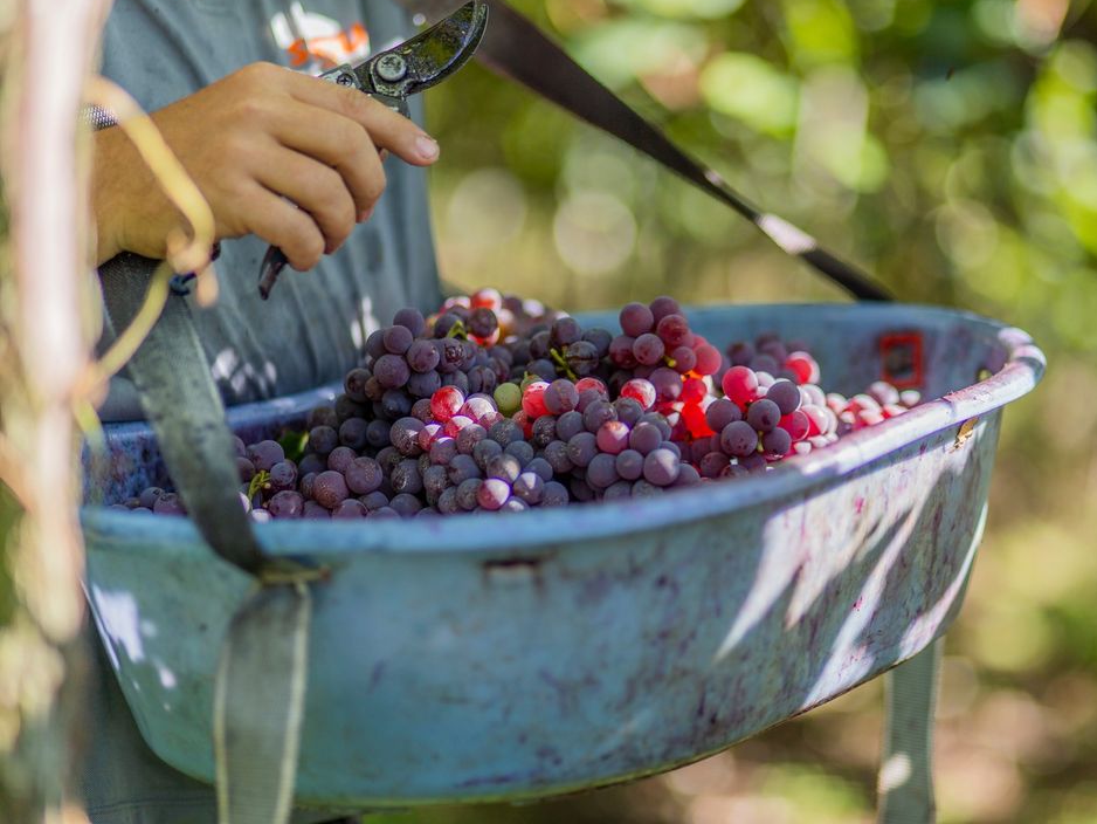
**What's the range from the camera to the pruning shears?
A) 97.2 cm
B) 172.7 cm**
A) 97.2 cm

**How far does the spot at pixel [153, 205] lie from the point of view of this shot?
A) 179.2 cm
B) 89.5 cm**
B) 89.5 cm

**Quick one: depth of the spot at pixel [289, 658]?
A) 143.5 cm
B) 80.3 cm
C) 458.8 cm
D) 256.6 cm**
B) 80.3 cm

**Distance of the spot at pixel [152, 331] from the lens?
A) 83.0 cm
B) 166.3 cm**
A) 83.0 cm

